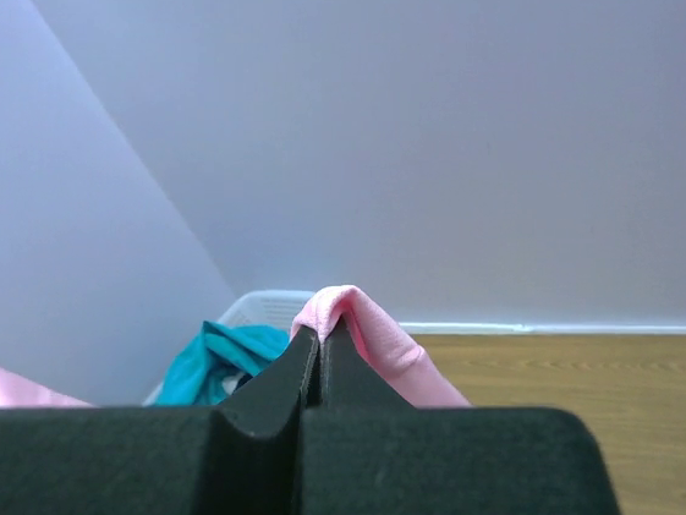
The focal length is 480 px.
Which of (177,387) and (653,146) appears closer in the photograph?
(653,146)

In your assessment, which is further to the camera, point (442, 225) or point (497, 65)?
point (442, 225)

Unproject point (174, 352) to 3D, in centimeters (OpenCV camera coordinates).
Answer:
(-34.6, 19.5, 98.1)

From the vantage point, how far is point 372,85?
0.65m

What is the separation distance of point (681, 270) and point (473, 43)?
0.41 metres

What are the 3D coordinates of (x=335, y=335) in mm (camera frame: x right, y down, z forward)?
(-2, 20, 122)

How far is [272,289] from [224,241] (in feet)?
0.47

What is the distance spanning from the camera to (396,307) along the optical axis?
91.9cm

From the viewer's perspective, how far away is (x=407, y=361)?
15.7 centimetres

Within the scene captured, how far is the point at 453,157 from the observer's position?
0.67 m

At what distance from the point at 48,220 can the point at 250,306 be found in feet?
1.38

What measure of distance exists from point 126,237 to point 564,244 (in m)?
0.77

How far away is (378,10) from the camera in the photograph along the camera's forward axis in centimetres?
58.4

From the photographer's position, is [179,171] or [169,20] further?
[179,171]

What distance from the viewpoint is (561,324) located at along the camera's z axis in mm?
770

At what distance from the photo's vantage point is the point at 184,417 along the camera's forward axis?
3.4cm

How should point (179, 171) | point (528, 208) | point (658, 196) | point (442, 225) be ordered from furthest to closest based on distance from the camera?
point (179, 171)
point (442, 225)
point (528, 208)
point (658, 196)

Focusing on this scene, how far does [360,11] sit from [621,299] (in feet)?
1.79

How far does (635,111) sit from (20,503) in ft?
2.11

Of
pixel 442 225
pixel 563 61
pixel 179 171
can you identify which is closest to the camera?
pixel 563 61

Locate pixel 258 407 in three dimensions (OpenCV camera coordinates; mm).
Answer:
(-14, 24, 78)

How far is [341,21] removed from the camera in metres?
0.61

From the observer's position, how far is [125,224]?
91.2 centimetres
